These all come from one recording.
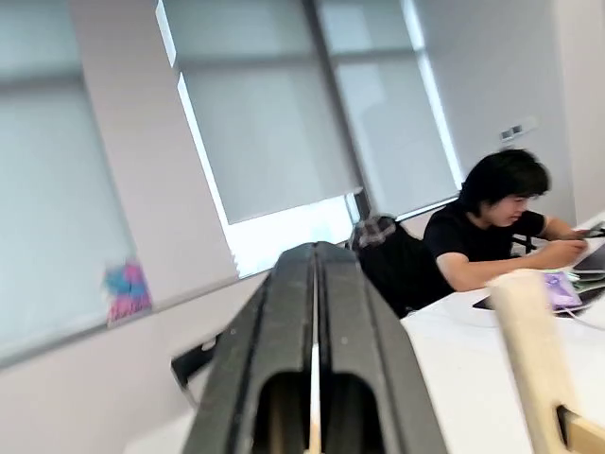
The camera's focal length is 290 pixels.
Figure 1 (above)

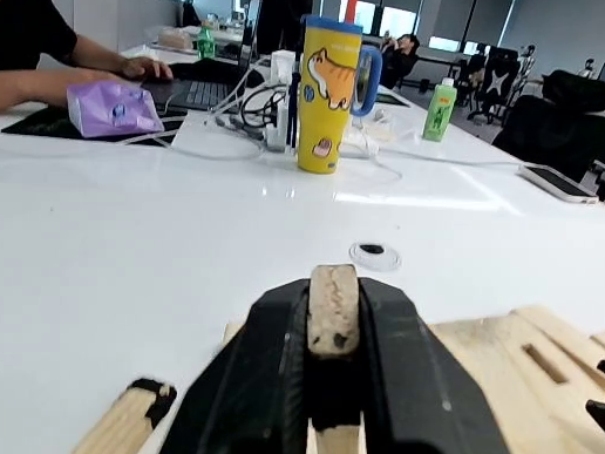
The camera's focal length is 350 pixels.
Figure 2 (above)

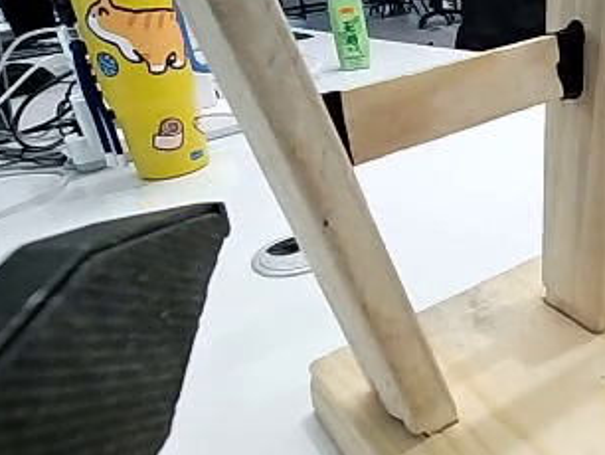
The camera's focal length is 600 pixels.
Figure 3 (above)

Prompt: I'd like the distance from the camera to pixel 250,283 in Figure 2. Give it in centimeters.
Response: roughly 31.7 cm

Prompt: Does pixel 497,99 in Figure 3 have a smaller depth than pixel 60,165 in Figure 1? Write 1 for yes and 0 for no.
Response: 1

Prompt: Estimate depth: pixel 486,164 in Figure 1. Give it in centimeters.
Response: roughly 94.6 cm

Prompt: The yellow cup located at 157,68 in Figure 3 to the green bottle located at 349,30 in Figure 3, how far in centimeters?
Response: roughly 47.5 cm

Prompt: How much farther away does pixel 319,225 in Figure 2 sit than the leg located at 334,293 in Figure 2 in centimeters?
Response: roughly 35.5 cm

